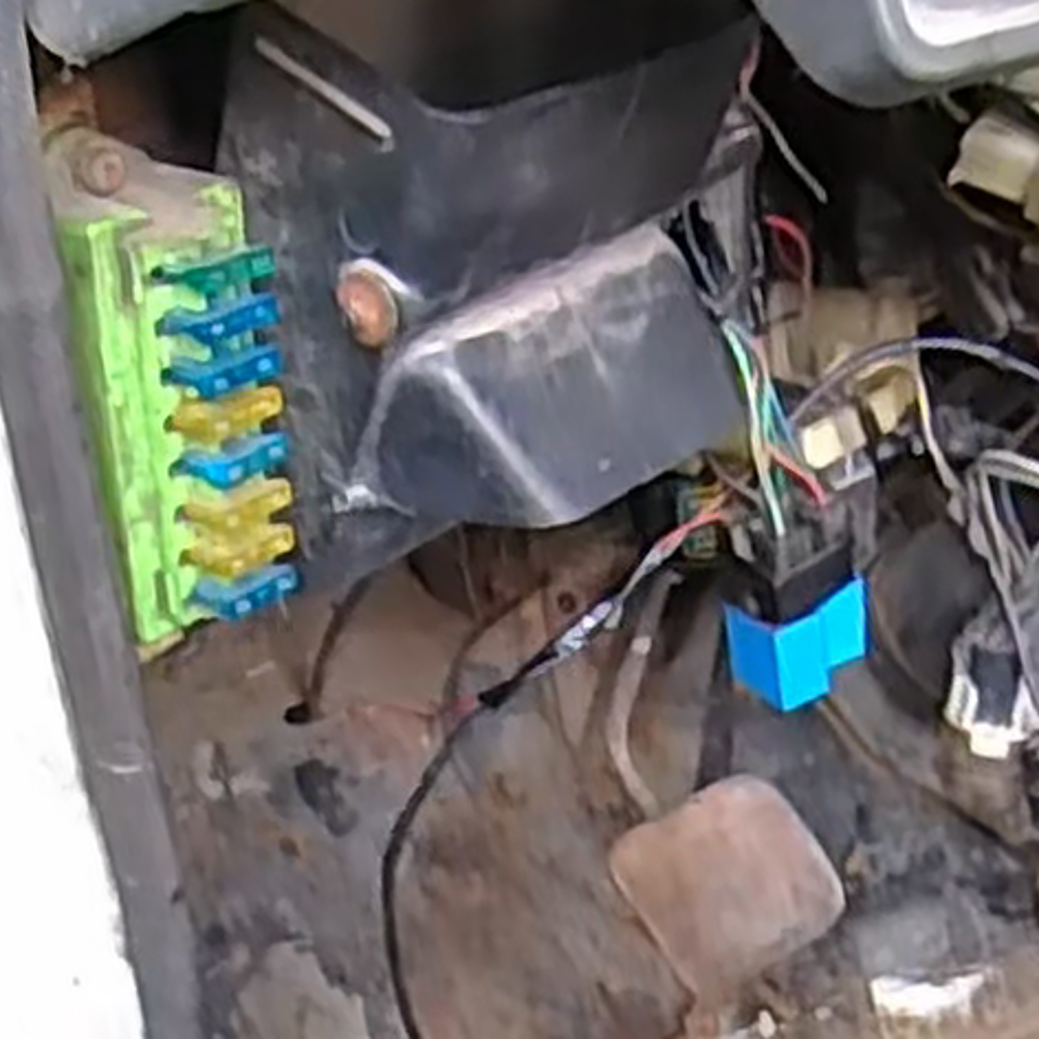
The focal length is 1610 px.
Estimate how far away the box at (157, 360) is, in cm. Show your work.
Opposite edges: (77, 127), (176, 642)
Real size ≈ 10.4 cm
Apparent size = √((176 − 77)² + (642 − 127)²) = 524 px
Distance = focal length × real size / apparent size = 1610 × 10.4 / 524 = 32.0 cm
